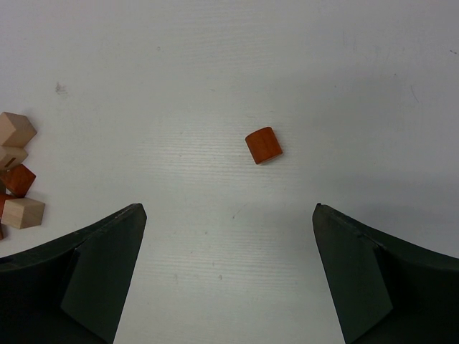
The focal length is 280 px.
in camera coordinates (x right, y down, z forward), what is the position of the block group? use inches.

(-10.4, 0.4, 13.9)

